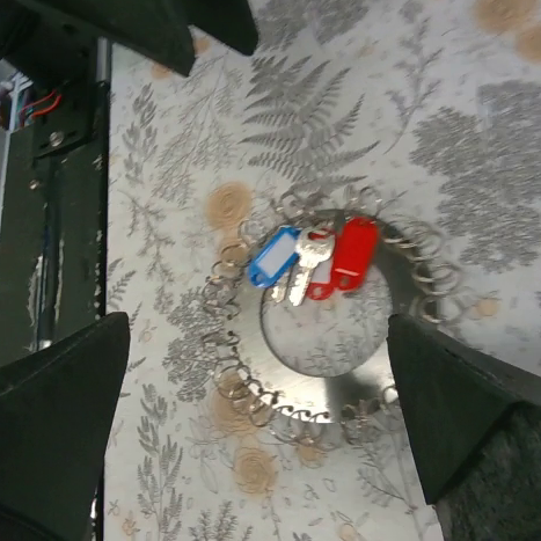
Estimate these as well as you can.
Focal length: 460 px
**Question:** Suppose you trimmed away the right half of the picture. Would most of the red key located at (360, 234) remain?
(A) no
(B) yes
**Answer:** (A) no

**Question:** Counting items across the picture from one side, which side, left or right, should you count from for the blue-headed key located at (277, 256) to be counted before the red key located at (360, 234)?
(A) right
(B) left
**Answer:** (B) left

